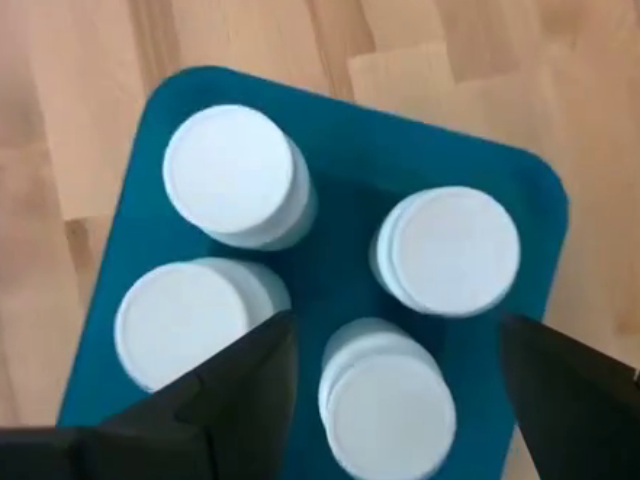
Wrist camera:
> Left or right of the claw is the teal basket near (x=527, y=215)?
Right.
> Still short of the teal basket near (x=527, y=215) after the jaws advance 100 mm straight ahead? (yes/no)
No.
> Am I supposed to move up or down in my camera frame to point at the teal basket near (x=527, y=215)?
Up.
